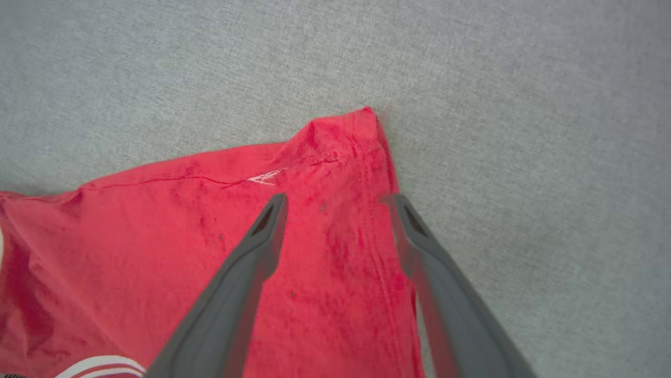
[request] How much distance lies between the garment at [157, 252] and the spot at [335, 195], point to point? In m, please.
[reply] 0.131 metres
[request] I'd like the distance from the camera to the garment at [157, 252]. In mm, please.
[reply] 175 millimetres
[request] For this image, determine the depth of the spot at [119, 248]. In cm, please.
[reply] 17.8 centimetres
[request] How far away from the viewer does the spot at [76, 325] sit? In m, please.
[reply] 0.189 metres
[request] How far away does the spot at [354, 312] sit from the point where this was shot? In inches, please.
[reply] 6.3 inches
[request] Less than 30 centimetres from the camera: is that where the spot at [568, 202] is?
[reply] yes
